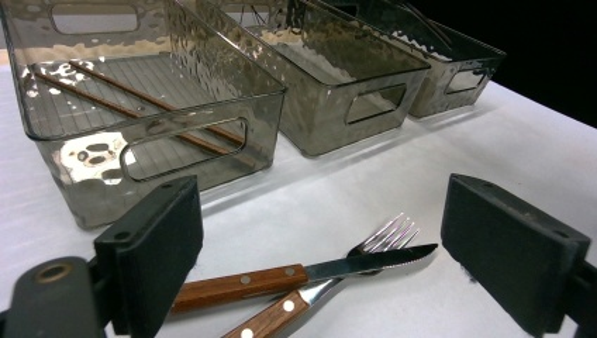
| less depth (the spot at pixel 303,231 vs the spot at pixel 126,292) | the spot at pixel 126,292 |
